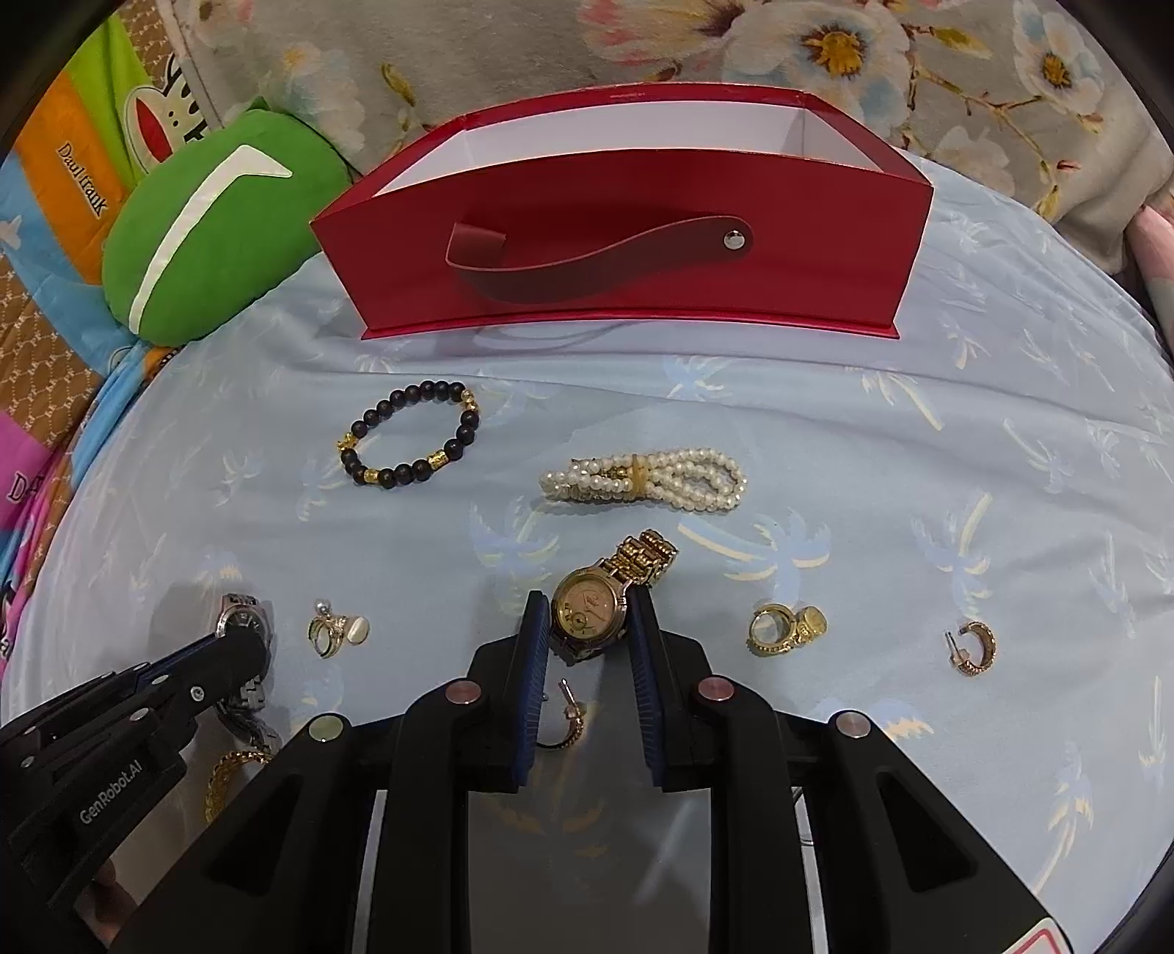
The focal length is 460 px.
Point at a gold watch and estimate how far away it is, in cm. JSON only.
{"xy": [588, 607], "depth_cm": 12.1}
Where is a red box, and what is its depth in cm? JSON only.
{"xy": [650, 200], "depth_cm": 16.8}
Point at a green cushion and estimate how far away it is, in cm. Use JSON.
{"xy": [266, 173], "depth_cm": 32.9}
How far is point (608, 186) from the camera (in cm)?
16.5
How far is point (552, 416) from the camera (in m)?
0.182
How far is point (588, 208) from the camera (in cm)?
17.6
